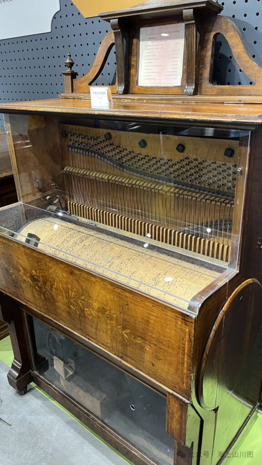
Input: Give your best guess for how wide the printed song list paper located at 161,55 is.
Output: ~0.2 m
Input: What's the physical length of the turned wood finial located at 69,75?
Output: ~0.2 m
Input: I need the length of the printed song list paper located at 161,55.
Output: ~0.3 m
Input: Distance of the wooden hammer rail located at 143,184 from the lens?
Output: ~2.3 m
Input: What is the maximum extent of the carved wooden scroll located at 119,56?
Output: ~0.3 m
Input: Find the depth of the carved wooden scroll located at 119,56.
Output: ~2.4 m
